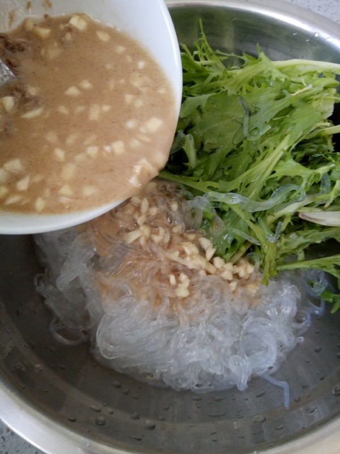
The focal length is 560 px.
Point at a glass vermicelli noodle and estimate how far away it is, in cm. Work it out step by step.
Pixel: (171, 298)
Edge pixels: (39, 255), (300, 339)
Apparent span = √((300 - 39)² + (339 - 255)²) = 274 px
Real span ≈ 15.5 cm
Distance from the camera = focal length × real span / apparent span = 560 × 15.5 / 274 = 31.7 cm
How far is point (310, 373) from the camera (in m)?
0.301
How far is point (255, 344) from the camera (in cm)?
32.0
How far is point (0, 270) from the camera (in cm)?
30.1
